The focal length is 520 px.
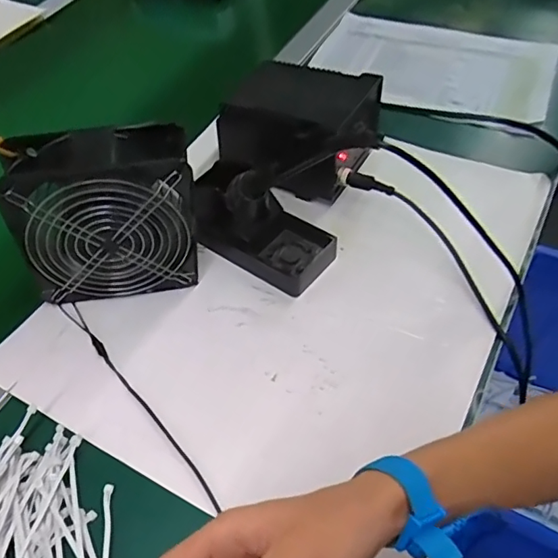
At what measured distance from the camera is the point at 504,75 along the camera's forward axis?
2.498 ft

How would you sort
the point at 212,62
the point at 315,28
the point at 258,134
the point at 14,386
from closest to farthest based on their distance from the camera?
the point at 14,386
the point at 258,134
the point at 212,62
the point at 315,28

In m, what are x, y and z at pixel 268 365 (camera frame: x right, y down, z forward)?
(-0.010, 0.076, 0.450)

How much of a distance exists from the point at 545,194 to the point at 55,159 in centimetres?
48.6

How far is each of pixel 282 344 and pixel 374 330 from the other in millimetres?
84

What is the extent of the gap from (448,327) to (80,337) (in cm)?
33.3

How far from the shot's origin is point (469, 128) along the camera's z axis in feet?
2.045

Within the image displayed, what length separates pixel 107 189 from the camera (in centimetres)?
39.2

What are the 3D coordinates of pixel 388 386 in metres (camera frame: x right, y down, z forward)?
(0.089, 0.090, 0.438)

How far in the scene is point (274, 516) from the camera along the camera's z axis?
27.2 centimetres

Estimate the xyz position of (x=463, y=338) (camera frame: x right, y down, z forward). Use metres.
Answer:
(0.159, 0.054, 0.479)

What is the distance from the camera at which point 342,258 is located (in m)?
0.533

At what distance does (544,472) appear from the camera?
0.343m

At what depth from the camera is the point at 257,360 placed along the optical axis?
45.3cm

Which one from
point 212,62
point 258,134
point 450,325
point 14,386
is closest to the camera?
point 14,386

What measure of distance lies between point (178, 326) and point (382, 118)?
0.345m

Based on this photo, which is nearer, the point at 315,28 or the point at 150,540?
the point at 150,540

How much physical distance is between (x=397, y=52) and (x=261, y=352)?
1.689ft

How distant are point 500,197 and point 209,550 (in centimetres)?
53.0

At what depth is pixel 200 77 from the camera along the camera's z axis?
95.1 cm

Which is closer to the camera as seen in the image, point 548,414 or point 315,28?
point 548,414

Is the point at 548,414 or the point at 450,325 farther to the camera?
the point at 450,325

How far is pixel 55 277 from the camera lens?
1.445ft
